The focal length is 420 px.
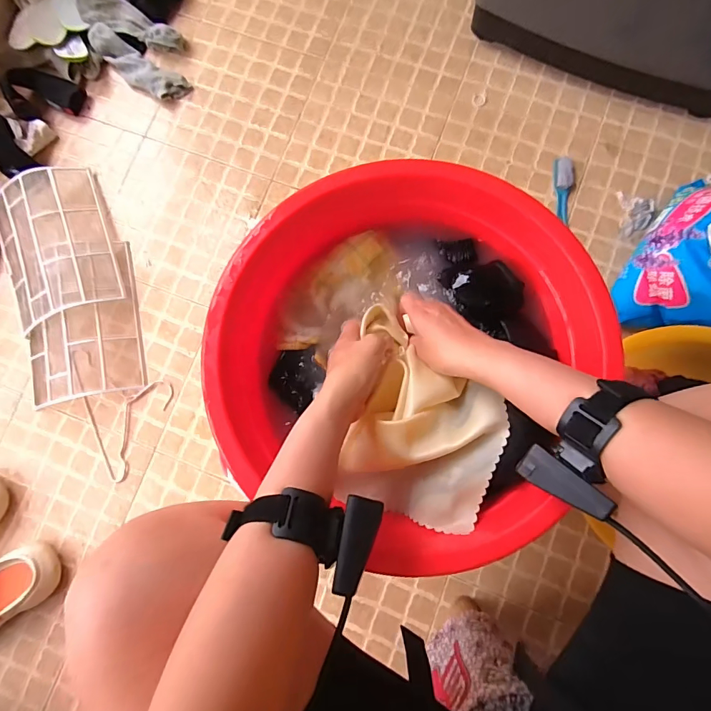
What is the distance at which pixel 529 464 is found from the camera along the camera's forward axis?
338 mm

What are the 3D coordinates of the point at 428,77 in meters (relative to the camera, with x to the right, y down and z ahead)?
(0.155, -0.593, 0.888)

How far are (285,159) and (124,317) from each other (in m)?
0.472

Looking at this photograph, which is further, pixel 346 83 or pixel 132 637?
pixel 346 83

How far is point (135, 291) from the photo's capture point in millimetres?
857

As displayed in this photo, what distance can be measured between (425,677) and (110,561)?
0.339 meters

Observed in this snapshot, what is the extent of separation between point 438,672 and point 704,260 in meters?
0.736

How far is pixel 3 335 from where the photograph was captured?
0.861 metres

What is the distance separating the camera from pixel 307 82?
2.970ft

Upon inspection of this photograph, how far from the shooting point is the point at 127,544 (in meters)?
0.315

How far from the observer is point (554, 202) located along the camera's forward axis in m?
0.834

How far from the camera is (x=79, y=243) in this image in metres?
0.844

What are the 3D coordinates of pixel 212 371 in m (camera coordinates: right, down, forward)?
(-0.140, 0.016, 0.407)

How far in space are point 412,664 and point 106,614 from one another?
0.315m

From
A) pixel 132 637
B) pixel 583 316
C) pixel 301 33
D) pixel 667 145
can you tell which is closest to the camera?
pixel 132 637

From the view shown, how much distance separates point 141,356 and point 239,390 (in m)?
0.531

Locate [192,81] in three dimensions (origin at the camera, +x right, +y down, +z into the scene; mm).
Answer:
(-360, -605, 919)

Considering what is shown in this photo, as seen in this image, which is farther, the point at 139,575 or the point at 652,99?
the point at 652,99

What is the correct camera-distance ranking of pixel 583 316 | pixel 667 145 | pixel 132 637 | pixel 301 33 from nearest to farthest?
1. pixel 132 637
2. pixel 583 316
3. pixel 667 145
4. pixel 301 33

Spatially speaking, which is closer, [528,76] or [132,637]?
[132,637]

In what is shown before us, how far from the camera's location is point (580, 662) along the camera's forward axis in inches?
15.08

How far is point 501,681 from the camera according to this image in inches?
18.88

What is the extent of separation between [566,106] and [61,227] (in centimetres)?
106.2
